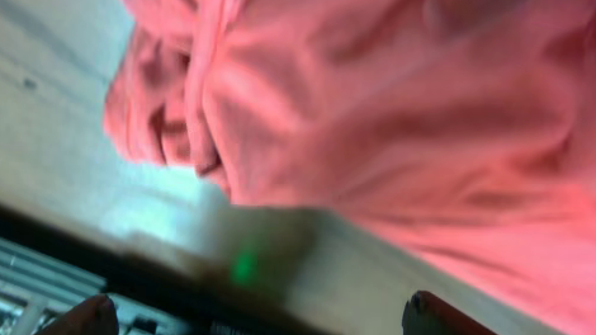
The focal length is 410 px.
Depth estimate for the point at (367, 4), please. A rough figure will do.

6 inches

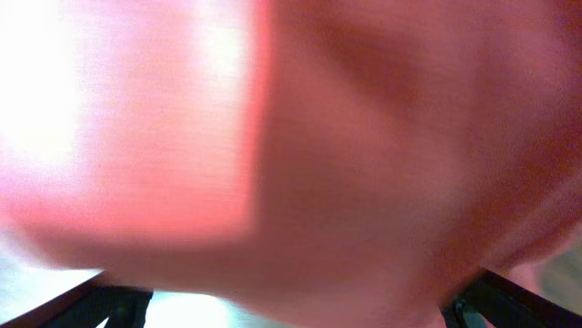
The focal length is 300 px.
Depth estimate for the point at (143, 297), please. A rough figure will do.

4 inches

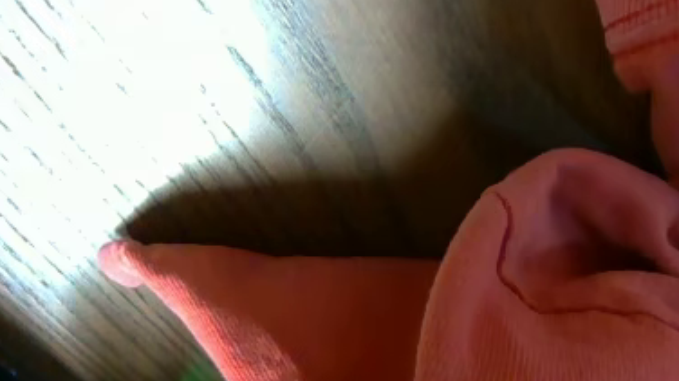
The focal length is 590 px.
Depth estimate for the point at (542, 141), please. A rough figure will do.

6 inches

